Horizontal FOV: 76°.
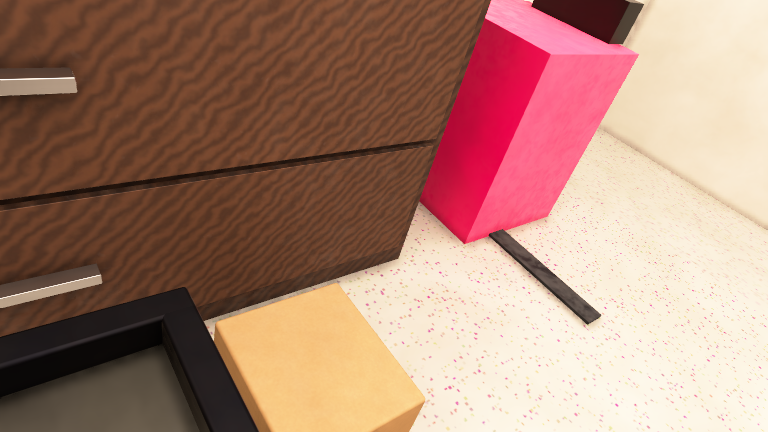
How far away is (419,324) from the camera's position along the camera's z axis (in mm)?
1426

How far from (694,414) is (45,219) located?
5.524 ft

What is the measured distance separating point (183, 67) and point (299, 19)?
22.0cm

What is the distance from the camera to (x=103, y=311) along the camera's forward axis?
0.196 m

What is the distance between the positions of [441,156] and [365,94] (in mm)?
759

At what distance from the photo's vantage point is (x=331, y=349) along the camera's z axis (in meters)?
1.012

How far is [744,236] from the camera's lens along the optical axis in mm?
2418

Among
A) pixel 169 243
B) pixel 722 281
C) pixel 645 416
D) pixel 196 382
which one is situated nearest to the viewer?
pixel 196 382

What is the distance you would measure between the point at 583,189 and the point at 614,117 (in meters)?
0.943

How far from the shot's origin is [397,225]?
147.7 centimetres

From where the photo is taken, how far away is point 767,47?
2.394 m

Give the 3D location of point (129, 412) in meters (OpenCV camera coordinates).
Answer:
(-0.097, 0.075, 0.186)

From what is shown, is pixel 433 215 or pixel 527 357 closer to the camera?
pixel 527 357

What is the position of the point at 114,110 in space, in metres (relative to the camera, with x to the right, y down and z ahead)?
(-0.433, -0.169, 0.785)

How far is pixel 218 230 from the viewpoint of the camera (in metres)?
1.071

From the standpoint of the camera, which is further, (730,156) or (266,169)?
(730,156)

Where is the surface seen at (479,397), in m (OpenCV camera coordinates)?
(0.249, 0.474, 1.277)

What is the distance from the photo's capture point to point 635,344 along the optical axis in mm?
1590

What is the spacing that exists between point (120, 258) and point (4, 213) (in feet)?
0.725

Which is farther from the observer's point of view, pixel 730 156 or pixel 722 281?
pixel 730 156

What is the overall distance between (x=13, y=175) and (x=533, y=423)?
1.232 metres

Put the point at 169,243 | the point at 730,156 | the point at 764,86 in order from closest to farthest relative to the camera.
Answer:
1. the point at 169,243
2. the point at 764,86
3. the point at 730,156

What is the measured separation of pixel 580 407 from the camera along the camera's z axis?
133.3 cm
